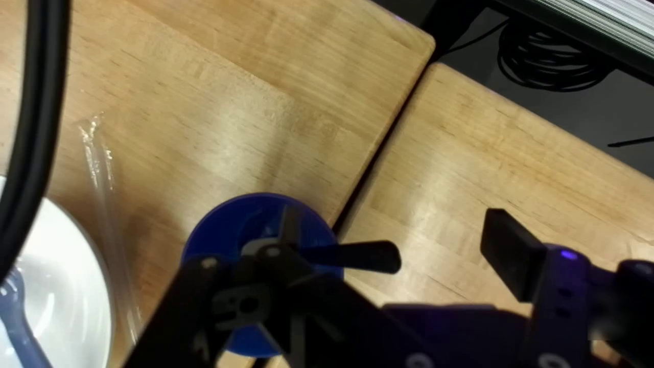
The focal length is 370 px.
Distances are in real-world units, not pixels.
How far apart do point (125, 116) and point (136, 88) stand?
0.02 metres

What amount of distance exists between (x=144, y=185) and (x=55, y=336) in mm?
115

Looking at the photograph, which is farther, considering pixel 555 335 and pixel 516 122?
pixel 516 122

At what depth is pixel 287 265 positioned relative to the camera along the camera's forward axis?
112mm

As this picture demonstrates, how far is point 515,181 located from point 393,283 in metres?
0.12

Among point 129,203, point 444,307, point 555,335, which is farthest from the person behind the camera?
point 129,203

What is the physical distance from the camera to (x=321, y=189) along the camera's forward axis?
0.935ft

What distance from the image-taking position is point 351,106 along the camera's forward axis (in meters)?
0.29

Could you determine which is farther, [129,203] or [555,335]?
[129,203]

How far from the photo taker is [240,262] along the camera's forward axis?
12.1cm

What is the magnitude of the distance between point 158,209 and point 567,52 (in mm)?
570

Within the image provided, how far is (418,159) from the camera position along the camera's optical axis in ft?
0.94

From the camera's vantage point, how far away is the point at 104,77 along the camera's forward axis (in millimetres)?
282

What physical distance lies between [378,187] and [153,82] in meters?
0.19

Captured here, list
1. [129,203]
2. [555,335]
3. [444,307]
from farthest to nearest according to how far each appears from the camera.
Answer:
[129,203], [444,307], [555,335]

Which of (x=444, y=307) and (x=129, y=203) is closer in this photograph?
(x=444, y=307)

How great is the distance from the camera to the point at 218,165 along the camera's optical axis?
0.28 meters

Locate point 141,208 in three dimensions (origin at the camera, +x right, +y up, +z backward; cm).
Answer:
(-14.0, -1.8, -28.1)

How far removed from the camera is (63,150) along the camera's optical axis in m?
0.28

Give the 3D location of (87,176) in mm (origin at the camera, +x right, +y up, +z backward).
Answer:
(-179, 6, -280)

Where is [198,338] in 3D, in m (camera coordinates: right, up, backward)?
(-0.029, -0.034, -0.084)

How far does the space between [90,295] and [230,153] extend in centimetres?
12.9

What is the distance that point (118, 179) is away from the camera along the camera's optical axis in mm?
281
